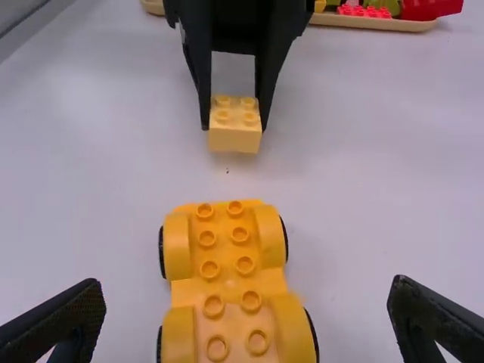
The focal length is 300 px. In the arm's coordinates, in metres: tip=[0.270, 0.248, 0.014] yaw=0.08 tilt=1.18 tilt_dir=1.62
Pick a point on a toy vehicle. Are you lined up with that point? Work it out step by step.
Toy vehicle: at (234, 311)
Going straight down, the gripper lands at: (240, 325)
Offset right in the image ≈ -0.003 m
Offset up in the image ≈ 0.005 m
Image right, in the arm's axes = (cos(yaw), sin(yaw)) = (cos(0.08), sin(0.08)) = (0.997, 0.080)
Image up, in the arm's axes = (-sin(yaw), cos(yaw)) = (-0.080, 0.997)
Move = offset right · image right + offset up · image up = -0.003 · (0.997, 0.080) + 0.005 · (-0.080, 0.997) = (-0.003, 0.005) m
Target = tip + move = (0.270, 0.248) + (-0.003, 0.005) = (0.267, 0.253) m
Distance to move = √((-0.003)² + 0.005²) = 0.006 m
Lined up (within 0.02 m)? 0.006 < 0.02, so yes
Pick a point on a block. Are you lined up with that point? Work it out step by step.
Block: at (234, 126)
Going straight down, the gripper lands at: (240, 325)
Offset right in the image ≈ -0.004 m
Offset up in the image ≈ 0.108 m
Image right, in the arm's axes = (cos(yaw), sin(yaw)) = (cos(0.08), sin(0.08)) = (0.997, 0.080)
Image up, in the arm's axes = (-sin(yaw), cos(yaw)) = (-0.080, 0.997)
Move = offset right · image right + offset up · image up = -0.004 · (0.997, 0.080) + 0.108 · (-0.080, 0.997) = (-0.013, 0.107) m
Target = tip + move = (0.270, 0.248) + (-0.013, 0.107) = (0.257, 0.355) m
Distance to move = √((-0.013)² + 0.107²) = 0.108 m
Lined up (within 0.02 m)? 0.108 ≥ 0.02, so no
